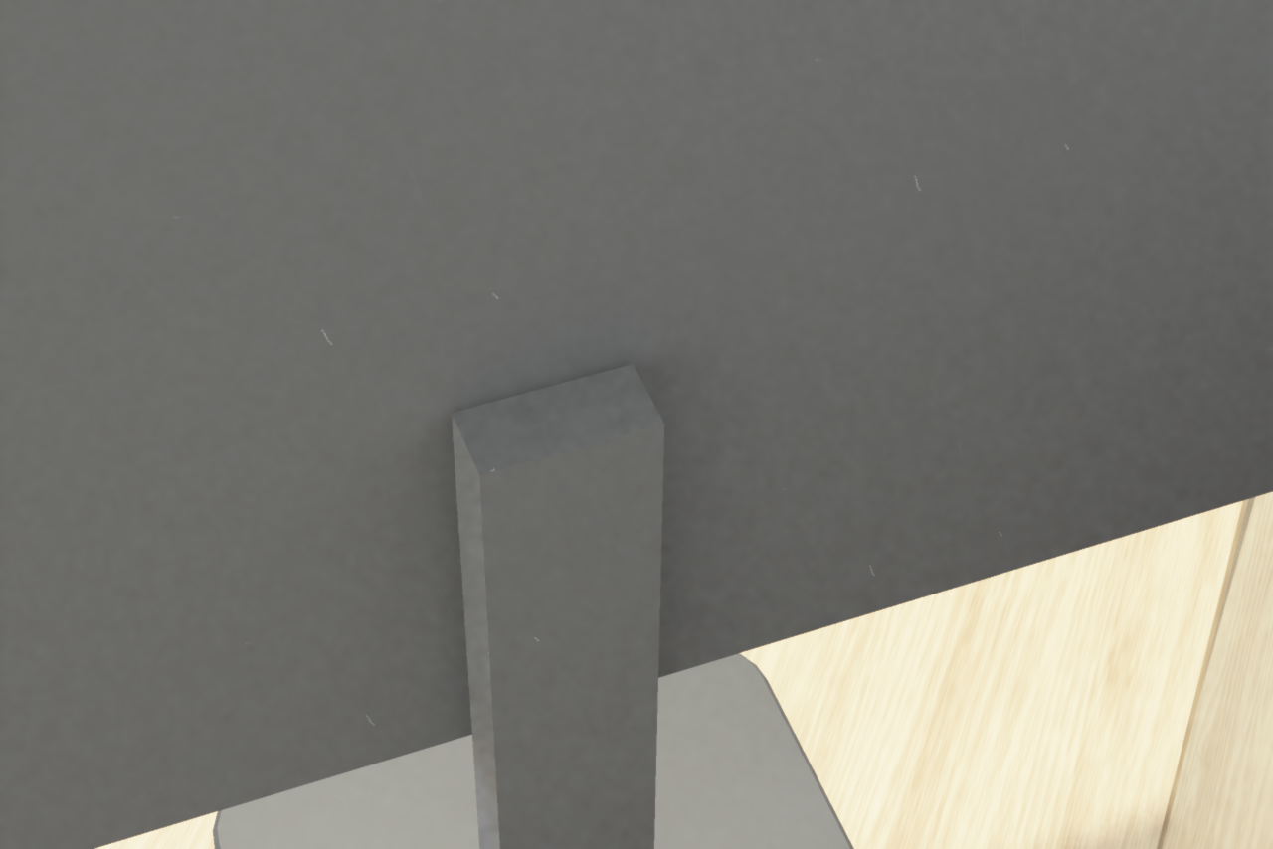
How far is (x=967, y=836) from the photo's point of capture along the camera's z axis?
0.99m

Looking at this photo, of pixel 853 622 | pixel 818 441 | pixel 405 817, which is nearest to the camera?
pixel 818 441

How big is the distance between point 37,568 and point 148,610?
1.64 inches

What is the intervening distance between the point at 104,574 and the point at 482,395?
118mm

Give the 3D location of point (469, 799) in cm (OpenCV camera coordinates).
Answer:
(-6.2, 14.0, 98.4)

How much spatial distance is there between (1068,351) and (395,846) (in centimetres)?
31.6

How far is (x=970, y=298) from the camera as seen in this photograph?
80.0cm

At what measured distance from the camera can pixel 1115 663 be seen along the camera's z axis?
1.04m

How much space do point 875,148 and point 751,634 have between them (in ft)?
0.69

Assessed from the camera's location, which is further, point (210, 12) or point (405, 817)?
point (405, 817)

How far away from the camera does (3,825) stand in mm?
811

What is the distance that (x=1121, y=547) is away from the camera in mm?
1082

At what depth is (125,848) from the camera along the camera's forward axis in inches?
38.60

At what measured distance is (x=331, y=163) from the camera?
0.67m

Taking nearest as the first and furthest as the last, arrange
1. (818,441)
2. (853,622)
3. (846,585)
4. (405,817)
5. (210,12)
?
(210,12), (818,441), (846,585), (405,817), (853,622)

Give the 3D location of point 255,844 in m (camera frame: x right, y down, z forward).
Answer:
(-0.140, 0.154, 0.970)

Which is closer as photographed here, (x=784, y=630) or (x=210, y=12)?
(x=210, y=12)

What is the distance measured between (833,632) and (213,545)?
0.36 metres

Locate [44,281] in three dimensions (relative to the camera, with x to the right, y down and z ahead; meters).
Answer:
(-0.148, -0.036, 0.661)

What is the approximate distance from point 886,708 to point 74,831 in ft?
1.11

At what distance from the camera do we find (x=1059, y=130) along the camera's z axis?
76.1 centimetres

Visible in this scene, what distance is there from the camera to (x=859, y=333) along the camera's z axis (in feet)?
2.60
